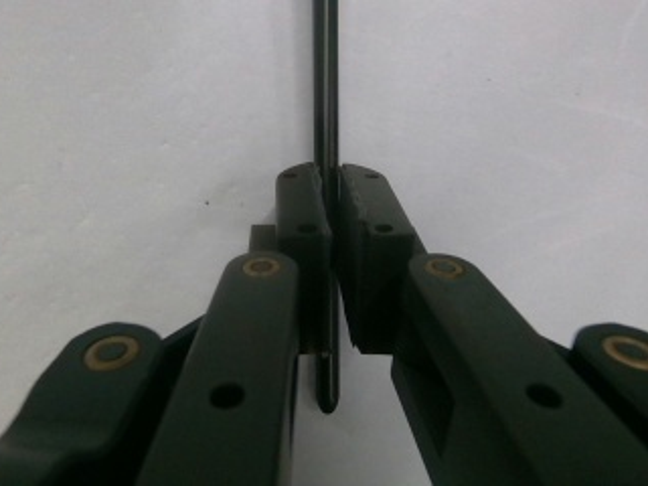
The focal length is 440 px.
What's the difference between how far the pen at (325, 92) is and how far the point at (620, 430) is from the camera? Answer in millimeters. -> Approx. 56 mm
How far away from the viewer does the point at (284, 193) sit? Answer in millimeters. -> Approx. 91 mm
Between the point at (606, 213) and the point at (158, 355), which is nearer the lens? -> The point at (158, 355)
What is the depth value of the point at (565, 327)? Answer in millimeters. -> Approx. 124 mm
Give me the direct distance from the pen at (325, 92) to the point at (565, 327). Answer in millimeters. -> Approx. 91 mm
how far away is the point at (278, 67) from the camera in this shot
Answer in millimeters. -> Approx. 107 mm
